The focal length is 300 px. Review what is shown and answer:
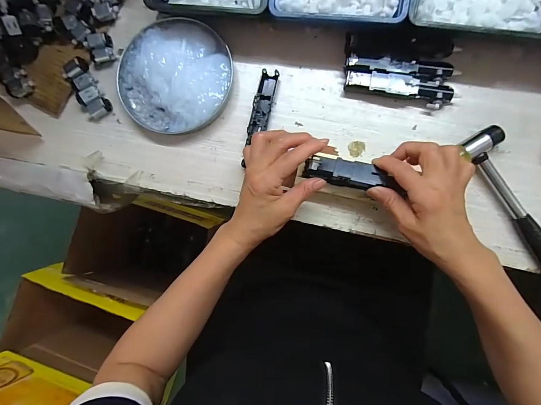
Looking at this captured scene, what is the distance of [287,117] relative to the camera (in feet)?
1.211

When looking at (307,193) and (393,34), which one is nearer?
(307,193)

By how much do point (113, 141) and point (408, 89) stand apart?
1.205 ft

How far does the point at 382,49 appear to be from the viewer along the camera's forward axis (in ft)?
1.128

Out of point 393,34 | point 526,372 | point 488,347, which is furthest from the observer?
point 393,34

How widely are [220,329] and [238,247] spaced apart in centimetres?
11.4

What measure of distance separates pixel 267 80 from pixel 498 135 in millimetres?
271

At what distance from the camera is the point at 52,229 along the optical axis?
1.092 metres

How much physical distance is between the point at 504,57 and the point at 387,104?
0.464ft

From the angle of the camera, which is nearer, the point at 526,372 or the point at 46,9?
the point at 526,372

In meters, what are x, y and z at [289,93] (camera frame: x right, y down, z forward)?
(0.024, -0.136, 0.370)

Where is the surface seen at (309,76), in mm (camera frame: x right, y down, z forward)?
(48, -157, 369)

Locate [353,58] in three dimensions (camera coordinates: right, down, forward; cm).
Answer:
(9.7, -16.9, 34.7)

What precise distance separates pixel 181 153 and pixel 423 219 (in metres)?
0.285

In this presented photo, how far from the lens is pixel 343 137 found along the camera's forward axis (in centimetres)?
36.1

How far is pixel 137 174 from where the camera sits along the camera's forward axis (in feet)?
1.252

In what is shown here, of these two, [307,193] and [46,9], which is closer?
[307,193]

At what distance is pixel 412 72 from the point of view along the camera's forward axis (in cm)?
33.8

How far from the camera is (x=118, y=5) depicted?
391 mm

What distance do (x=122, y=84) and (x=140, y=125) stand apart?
0.198ft

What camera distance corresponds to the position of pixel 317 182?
31.0 centimetres

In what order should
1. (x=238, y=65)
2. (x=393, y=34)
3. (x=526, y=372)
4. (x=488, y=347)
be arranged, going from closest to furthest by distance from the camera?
(x=526, y=372) < (x=488, y=347) < (x=393, y=34) < (x=238, y=65)

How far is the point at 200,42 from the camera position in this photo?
372 mm
